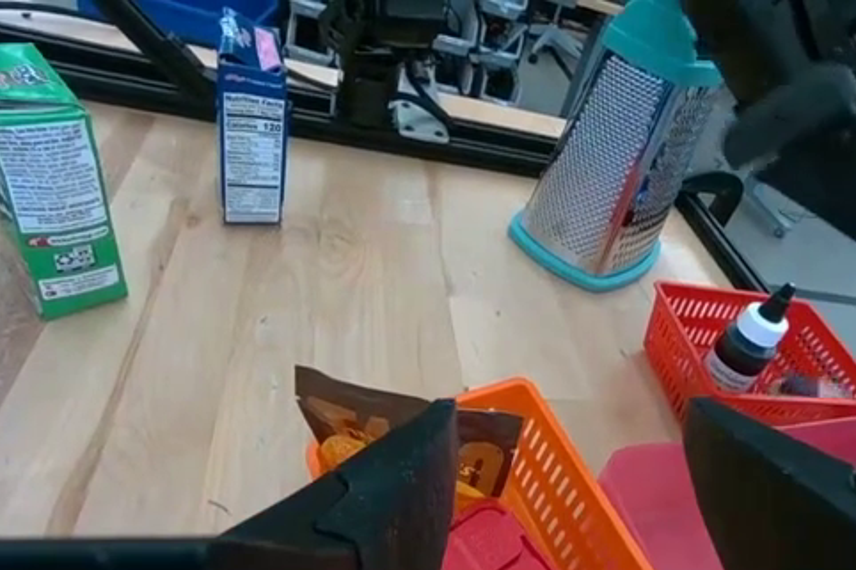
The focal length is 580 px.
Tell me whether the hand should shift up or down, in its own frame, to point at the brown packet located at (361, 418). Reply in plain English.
Shift down.
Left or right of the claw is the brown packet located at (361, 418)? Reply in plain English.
Left, as far as I can tell.
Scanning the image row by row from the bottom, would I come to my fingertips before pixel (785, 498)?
No.
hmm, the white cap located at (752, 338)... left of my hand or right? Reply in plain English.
That's right.
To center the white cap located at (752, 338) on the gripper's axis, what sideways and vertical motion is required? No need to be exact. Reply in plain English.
It's 13 cm to the right and 8 cm down.
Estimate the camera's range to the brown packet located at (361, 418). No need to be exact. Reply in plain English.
I'd estimate 20 cm.
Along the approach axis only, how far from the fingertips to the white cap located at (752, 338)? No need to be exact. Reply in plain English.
That'd be 23 cm.
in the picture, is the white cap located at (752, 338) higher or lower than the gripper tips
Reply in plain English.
In the picture, the white cap located at (752, 338) appears higher than the gripper tips.
